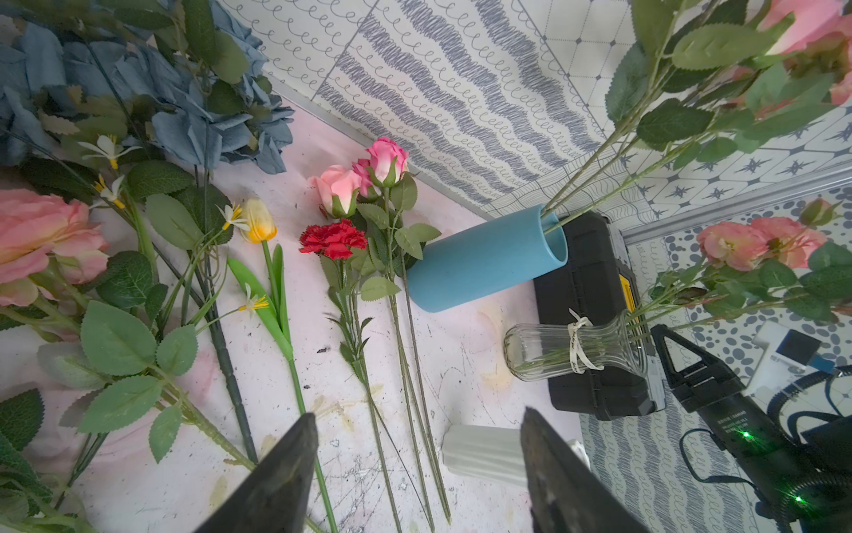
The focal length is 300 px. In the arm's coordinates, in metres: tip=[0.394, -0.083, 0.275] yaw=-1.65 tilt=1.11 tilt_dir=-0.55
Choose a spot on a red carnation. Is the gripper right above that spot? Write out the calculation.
Red carnation: at (329, 239)
Where the gripper would land: (224, 421)
Offset right in the picture: about 0.043 m
Offset up in the picture: about 0.161 m
Picture right, in the arm's axes = (cos(yaw), sin(yaw)) = (cos(-1.65), sin(-1.65)) = (-0.079, -0.997)
Picture up, in the arm's axes = (-sin(yaw), cos(yaw)) = (0.997, -0.079)
Move = offset right * picture right + offset up * picture up = 0.043 * (-0.079, -0.997) + 0.161 * (0.997, -0.079) = (0.157, -0.056) m
Target = tip + move = (0.394, -0.083) + (0.157, -0.056) = (0.551, -0.139) m
Length of the move = sqrt(0.157^2 + (-0.056)^2) = 0.167 m
Lined up (within 0.02 m)? 0.167 >= 0.02, so no
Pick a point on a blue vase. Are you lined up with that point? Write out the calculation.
Blue vase: at (504, 252)
Where the gripper would land: (224, 421)
Offset right in the picture: about 0.205 m
Offset up in the picture: about 0.162 m
Picture right, in the arm's axes = (cos(yaw), sin(yaw)) = (cos(-1.65), sin(-1.65)) = (-0.079, -0.997)
Picture up, in the arm's axes = (-sin(yaw), cos(yaw)) = (0.997, -0.079)
Move = offset right * picture right + offset up * picture up = 0.205 * (-0.079, -0.997) + 0.162 * (0.997, -0.079) = (0.145, -0.217) m
Target = tip + move = (0.394, -0.083) + (0.145, -0.217) = (0.539, -0.300) m
Length of the move = sqrt(0.145^2 + (-0.217)^2) = 0.261 m
Lined up (within 0.02 m)? 0.261 >= 0.02, so no
